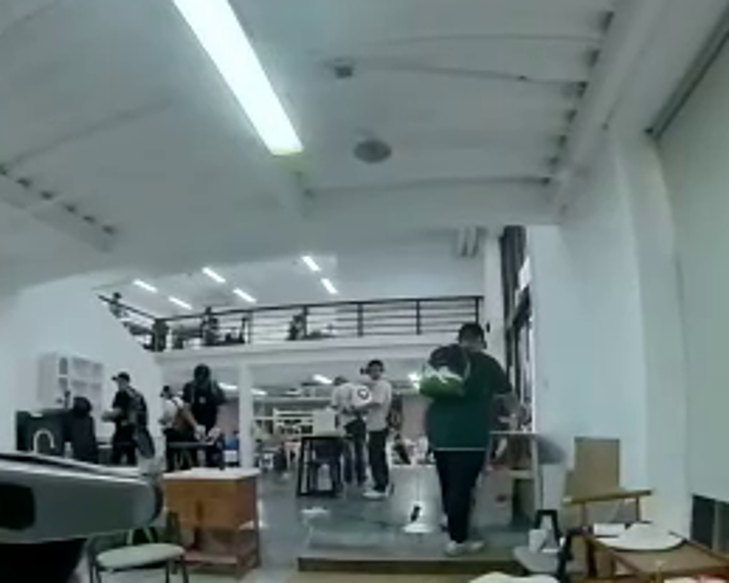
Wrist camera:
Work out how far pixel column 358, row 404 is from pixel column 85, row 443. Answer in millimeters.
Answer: around 2708 mm
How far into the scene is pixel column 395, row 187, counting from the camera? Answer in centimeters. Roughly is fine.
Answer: around 326 cm
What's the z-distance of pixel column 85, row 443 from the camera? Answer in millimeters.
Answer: around 3530 mm
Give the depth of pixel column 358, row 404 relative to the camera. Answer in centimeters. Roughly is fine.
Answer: around 422 cm
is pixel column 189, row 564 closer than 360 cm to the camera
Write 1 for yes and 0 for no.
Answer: 1
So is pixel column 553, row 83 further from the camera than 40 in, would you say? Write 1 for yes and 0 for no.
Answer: 1
